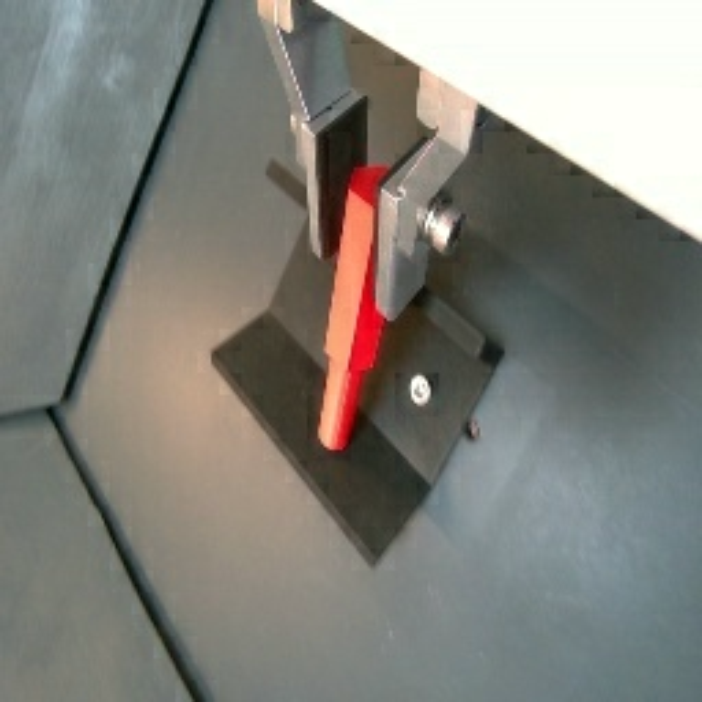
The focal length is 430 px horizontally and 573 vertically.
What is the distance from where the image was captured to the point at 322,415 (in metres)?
0.202

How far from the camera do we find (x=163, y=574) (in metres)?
0.290

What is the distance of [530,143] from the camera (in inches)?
7.71

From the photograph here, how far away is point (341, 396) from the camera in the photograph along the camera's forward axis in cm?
18.7

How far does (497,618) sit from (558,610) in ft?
0.083

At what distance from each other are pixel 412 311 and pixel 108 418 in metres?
0.251

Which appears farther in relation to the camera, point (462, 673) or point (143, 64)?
point (143, 64)

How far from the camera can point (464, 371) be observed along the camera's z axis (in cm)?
19.6

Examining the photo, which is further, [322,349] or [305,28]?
[322,349]

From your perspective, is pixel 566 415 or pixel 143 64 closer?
pixel 566 415

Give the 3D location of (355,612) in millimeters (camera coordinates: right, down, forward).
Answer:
(6, 103, 222)

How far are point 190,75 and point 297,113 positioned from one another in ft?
0.749

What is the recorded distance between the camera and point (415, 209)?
0.107 m

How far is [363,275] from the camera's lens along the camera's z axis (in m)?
0.147

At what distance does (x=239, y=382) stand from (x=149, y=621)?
0.521ft

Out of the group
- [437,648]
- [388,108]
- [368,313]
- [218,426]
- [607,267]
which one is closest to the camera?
[368,313]

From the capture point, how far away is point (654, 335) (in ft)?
0.556

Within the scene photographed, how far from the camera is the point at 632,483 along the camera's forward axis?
0.170 m

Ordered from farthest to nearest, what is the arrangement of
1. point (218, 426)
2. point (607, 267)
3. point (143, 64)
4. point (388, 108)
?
1. point (143, 64)
2. point (218, 426)
3. point (388, 108)
4. point (607, 267)

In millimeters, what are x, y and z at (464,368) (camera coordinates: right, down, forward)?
(56, 6, 196)

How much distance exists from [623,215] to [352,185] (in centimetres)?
12.0

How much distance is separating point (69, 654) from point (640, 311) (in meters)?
0.349

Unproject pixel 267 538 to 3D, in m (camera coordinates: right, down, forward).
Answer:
(-0.045, 0.083, 0.251)
